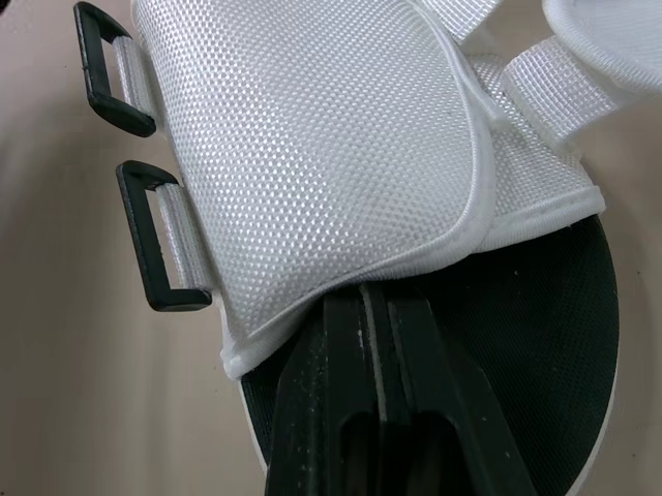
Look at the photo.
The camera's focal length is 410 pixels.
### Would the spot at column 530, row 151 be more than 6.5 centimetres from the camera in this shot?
yes

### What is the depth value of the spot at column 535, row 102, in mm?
102 millimetres

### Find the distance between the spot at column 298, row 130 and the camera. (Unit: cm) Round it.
9 centimetres

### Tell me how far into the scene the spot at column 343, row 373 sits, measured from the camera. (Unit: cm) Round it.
6 centimetres

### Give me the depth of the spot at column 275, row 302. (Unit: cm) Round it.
8 centimetres

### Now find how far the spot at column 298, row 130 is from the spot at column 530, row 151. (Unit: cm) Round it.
6 centimetres

